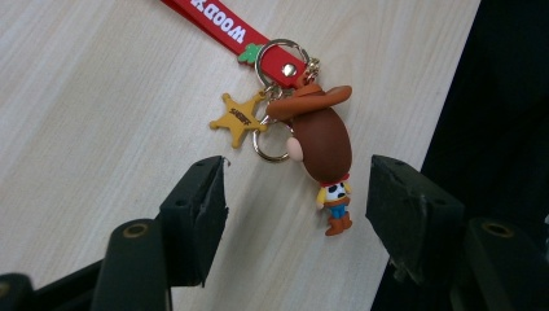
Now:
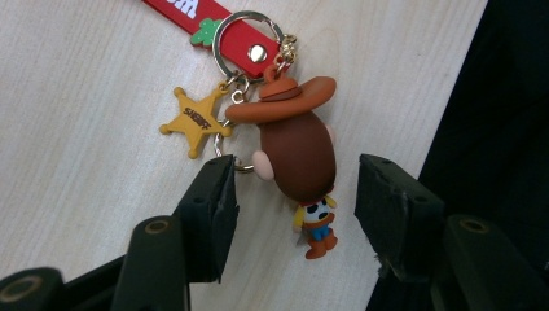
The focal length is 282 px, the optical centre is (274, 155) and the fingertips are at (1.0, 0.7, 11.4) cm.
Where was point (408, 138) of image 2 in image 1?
[409, 141]
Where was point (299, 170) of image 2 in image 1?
[323, 152]
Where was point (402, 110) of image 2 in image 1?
[403, 119]
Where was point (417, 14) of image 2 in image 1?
[412, 47]
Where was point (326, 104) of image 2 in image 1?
[344, 105]
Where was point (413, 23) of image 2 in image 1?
[409, 54]
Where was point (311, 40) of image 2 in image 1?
[330, 63]
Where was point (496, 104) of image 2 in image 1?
[483, 125]
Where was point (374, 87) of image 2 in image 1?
[380, 100]
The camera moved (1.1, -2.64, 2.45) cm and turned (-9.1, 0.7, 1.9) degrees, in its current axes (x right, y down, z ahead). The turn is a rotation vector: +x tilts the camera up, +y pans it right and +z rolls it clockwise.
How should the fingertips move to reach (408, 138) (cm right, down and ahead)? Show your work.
Match in image 1: (409, 141)
Lens distortion: small
Corrected for the turn = (409, 141) rotated by (9.1, -0.7, -1.9) degrees = (406, 91)
Disparity in y = 91 − 138 = -47 px
Pixels from centre = 91 − 155 = -64 px
Depth = (focal length × move down − pixels from centre × move ahead) / disparity = (282 × (-2.64) − (-64) × 2.45) / (-47) = (-744.48 − (-156.8)) / (-47) = -587.68 / (-47) = 12.5 cm
Right of the camera = (x − centre x) × depth / focal length = (408 − 274) × 12.5 / 282 = 5.9 cm
Down from the camera = (y − centre y) × depth / focal length = (138 − 155) × 12.5 / 282 = -0.8 cm
From the fingertips = (right, down, depth) − fingertips = (5.9, -0.8, 12.5) − (1.0, 0.7, 11.4) = (4.9, -1.5, 1.1) cm
Between the fingers? no
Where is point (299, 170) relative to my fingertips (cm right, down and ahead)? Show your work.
Match in image 1: (323, 152)
Lens distortion: small
Corrected for the turn = (323, 152) rotated by (9.1, -0.7, -1.9) degrees = (319, 105)
Disparity in y = 105 − 170 = -65 px
Pixels from centre = 105 − 155 = -50 px
Depth = (focal length × move down − pixels from centre × move ahead) / disparity = (282 × (-2.64) − (-50) × 2.45) / (-65) = (-744.48 − (-122.5)) / (-65) = -621.98 / (-65) = 9.6 cm
Right of the camera = (x − centre x) × depth / focal length = (299 − 274) × 9.6 / 282 = 0.9 cm
Down from the camera = (y − centre y) × depth / focal length = (170 − 155) × 9.6 / 282 = 0.5 cm
From the fingertips = (right, down, depth) − fingertips = (0.9, 0.5, 9.6) − (1.0, 0.7, 11.4) = (-0.1, -0.2, -1.8) cm
Between the fingers? yes
